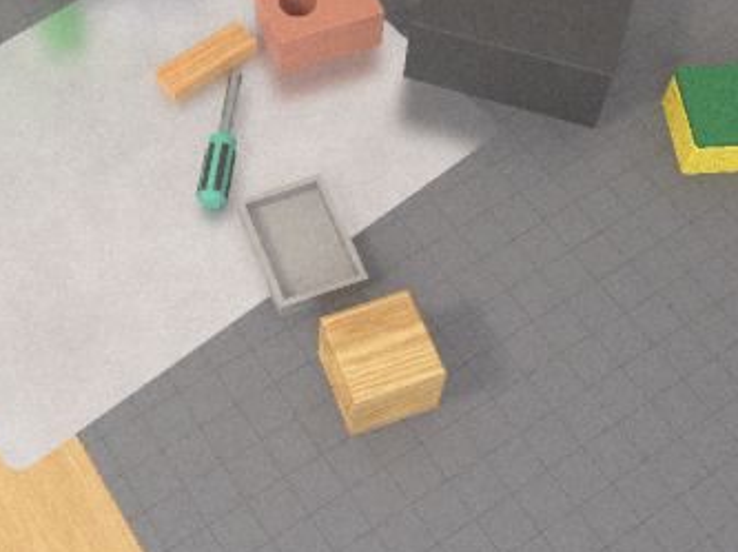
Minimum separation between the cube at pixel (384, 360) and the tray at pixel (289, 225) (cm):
2.8
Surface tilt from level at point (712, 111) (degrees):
0
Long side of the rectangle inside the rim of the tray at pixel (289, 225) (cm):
6.6
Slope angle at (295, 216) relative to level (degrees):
0
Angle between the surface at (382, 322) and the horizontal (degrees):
0
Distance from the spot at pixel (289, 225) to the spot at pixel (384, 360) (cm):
12.3
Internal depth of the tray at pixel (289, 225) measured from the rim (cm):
0.9
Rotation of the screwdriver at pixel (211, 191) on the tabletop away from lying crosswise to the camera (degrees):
84
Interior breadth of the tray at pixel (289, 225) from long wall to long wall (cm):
4.5
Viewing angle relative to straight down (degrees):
27
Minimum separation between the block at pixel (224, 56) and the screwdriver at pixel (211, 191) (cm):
0.9
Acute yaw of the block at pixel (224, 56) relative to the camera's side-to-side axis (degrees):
40
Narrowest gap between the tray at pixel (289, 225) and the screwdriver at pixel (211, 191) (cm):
0.6
